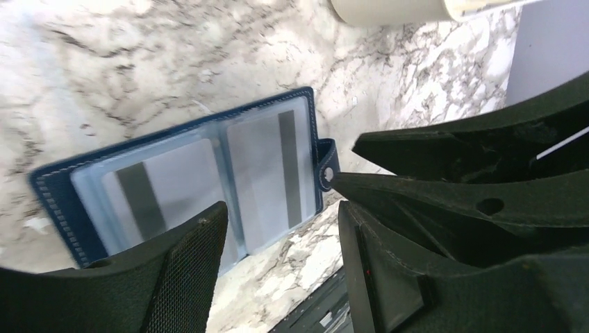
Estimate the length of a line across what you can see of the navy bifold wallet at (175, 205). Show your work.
Real size: about 16.3 cm
Edge pixels: (63, 240), (337, 157)
Size in the image = sqrt((337 - 63)^2 + (240 - 157)^2) = 286 px
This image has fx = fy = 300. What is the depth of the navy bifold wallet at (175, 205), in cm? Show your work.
Depth = focal length * real size / size in the image = 300 * 16.3 / 286 = 17.1 cm
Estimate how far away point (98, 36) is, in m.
0.123
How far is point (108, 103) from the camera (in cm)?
13.2
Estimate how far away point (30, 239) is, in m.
0.127
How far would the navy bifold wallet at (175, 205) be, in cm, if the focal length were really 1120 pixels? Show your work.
Depth = focal length * real size / size in the image = 1120 * 16.3 / 286 = 63.8 cm
